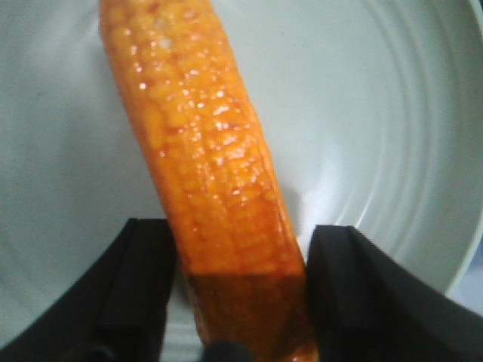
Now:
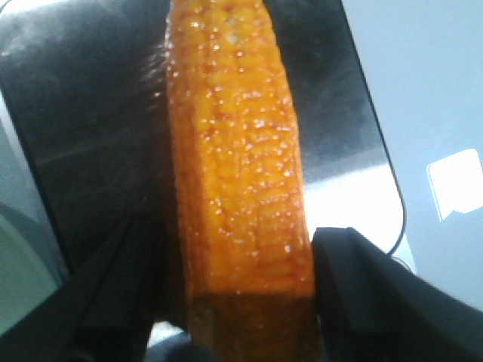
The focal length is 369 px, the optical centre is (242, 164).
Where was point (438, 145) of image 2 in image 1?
out of view
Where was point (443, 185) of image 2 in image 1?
out of view
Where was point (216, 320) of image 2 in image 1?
moved
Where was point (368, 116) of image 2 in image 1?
out of view
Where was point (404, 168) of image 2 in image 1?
out of view
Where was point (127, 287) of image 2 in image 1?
on the gripper
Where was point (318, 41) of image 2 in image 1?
out of view
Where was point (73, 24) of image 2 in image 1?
out of view
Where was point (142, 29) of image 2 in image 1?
out of view
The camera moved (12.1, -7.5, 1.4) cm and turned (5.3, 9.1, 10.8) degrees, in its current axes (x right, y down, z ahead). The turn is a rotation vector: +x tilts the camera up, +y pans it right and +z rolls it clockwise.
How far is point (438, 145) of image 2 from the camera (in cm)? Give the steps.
Match in image 1: out of view, so can't triangulate
Depth by eye ~ 22.5 cm
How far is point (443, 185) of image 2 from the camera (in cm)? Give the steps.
Match in image 1: out of view, so can't triangulate
Depth by eye ~ 22.5 cm
